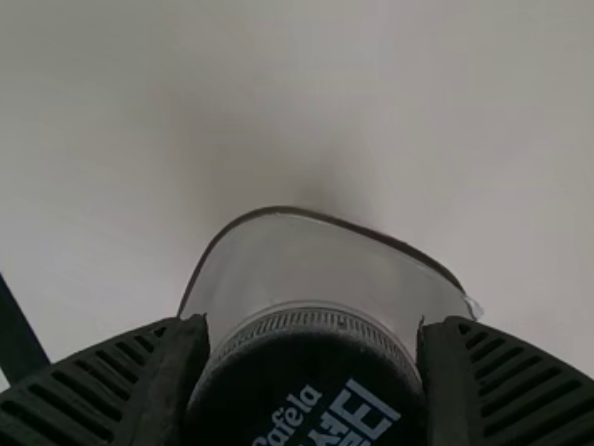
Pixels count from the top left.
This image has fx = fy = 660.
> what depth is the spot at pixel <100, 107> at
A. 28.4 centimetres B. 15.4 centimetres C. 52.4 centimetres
A.
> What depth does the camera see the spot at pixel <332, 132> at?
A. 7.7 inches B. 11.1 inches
B.
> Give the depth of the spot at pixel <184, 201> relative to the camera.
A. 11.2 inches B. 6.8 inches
A.
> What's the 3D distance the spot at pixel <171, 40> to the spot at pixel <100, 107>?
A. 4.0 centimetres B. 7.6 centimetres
A.
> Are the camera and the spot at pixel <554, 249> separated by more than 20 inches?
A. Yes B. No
B.
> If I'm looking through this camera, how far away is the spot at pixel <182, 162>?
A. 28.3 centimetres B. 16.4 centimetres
A.
